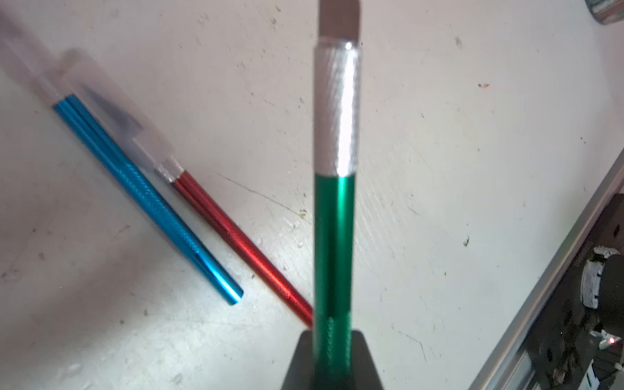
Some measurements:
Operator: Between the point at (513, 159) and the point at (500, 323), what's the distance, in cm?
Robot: 10.8 cm
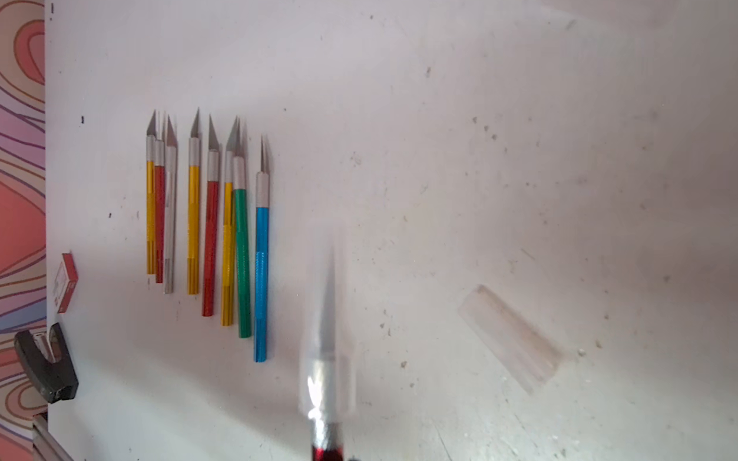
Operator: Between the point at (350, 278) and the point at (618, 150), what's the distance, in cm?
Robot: 12.8 cm
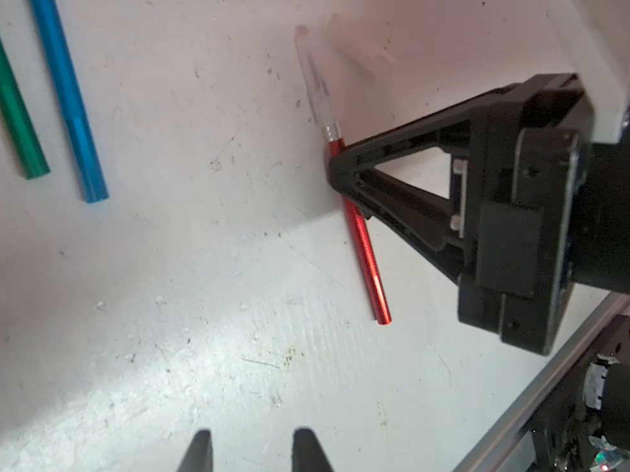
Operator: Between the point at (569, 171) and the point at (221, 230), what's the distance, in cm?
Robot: 11.7 cm
